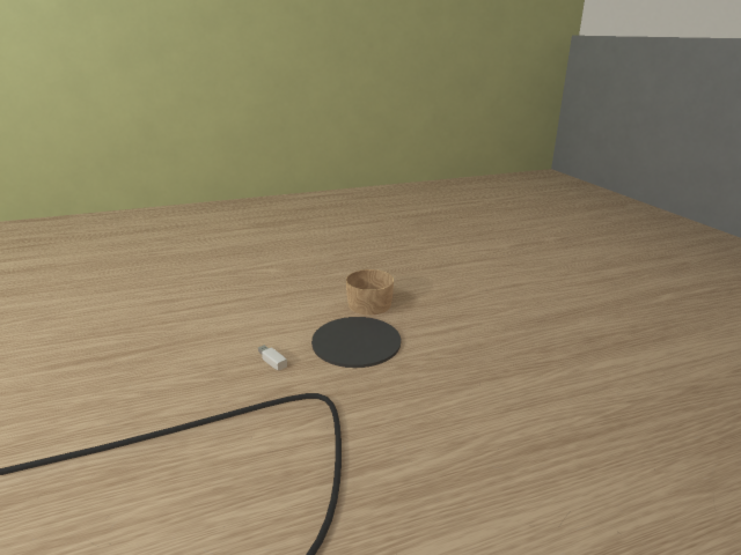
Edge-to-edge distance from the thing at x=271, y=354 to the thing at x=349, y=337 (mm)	36
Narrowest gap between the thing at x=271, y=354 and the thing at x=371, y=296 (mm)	127
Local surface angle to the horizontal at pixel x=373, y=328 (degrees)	0
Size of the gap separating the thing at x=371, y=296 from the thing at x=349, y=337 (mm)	11
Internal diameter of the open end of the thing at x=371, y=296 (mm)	58
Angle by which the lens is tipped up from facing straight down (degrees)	64
